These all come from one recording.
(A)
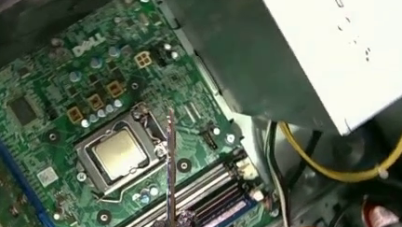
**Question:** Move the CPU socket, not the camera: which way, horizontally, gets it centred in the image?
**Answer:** right

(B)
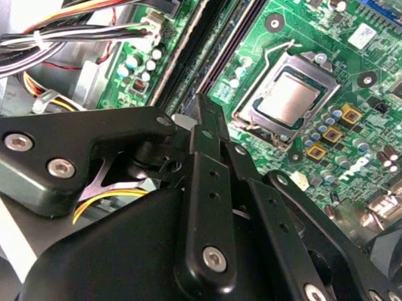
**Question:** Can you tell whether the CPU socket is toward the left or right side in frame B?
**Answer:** right

